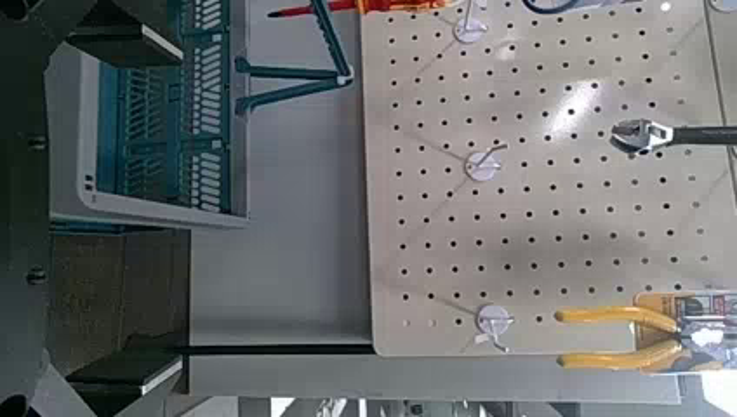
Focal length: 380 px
From where the picture was taken, the point at (228, 237) is about 20 inches away.
The point at (487, 292) and the point at (218, 353) are 13 inches apart.
The range from the camera to the point at (218, 353) is 18 inches.
